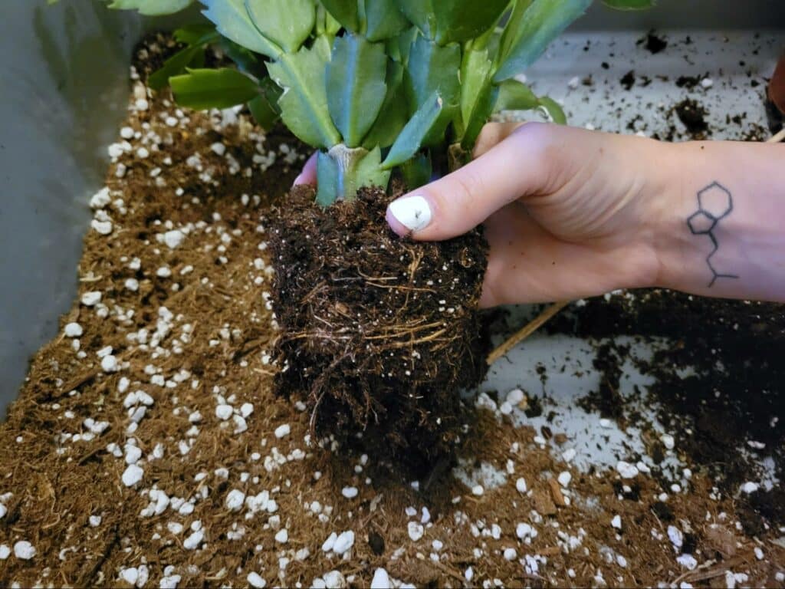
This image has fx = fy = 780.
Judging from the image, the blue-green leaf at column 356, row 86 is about four centimetres long.
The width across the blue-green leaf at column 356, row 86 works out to two centimetres.
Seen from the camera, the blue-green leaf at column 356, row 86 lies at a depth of twenty-seven centimetres.
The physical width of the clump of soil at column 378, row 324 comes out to eight centimetres.
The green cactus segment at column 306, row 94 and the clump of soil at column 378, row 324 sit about nine centimetres from each other.
